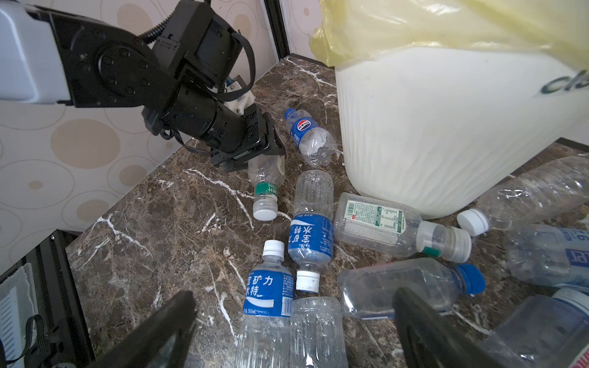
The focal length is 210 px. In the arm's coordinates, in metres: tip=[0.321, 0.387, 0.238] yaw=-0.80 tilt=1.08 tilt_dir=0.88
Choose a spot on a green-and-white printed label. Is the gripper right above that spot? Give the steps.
Green-and-white printed label: pixel (385, 217)
Going straight down, the gripper lands at: (324, 318)
Error right in the picture ~ 0.089 m
Error up in the picture ~ 0.102 m
Picture right, in the arm's axes = (cos(yaw), sin(yaw)) = (cos(-0.80), sin(-0.80)) = (0.697, -0.717)
Picture up, in the arm's axes = (-sin(yaw), cos(yaw)) = (0.717, 0.697)
Move = error right * picture right + error up * picture up = 0.089 * (0.697, -0.717) + 0.102 * (0.717, 0.697) = (0.135, 0.007) m
New position = tip + move = (0.321, 0.387) + (0.135, 0.007) = (0.456, 0.394) m
Distance to move = sqrt(0.135**2 + 0.007**2) = 0.135 m
Lined up (within 0.02 m)? 0.135 >= 0.02, so no
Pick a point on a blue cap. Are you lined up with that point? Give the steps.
Blue cap: pixel (473, 277)
Going straight down, the gripper lands at: (324, 318)
Error right in the picture ~ 0.171 m
Error up in the picture ~ 0.034 m
Picture right, in the arm's axes = (cos(yaw), sin(yaw)) = (cos(-0.80), sin(-0.80)) = (0.697, -0.717)
Picture up, in the arm's axes = (-sin(yaw), cos(yaw)) = (0.717, 0.697)
Move = error right * picture right + error up * picture up = 0.171 * (0.697, -0.717) + 0.034 * (0.717, 0.697) = (0.144, -0.099) m
New position = tip + move = (0.321, 0.387) + (0.144, -0.099) = (0.465, 0.288) m
Distance to move = sqrt(0.144**2 + (-0.099)**2) = 0.175 m
Lined up (within 0.02 m)? 0.175 >= 0.02, so no
